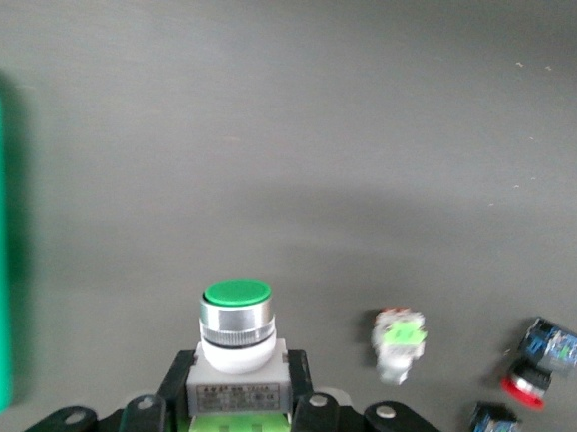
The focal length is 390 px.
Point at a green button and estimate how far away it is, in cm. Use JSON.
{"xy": [236, 293], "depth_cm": 14.5}
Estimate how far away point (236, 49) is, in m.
0.294
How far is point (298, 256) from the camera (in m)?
0.345
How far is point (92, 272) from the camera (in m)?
0.353
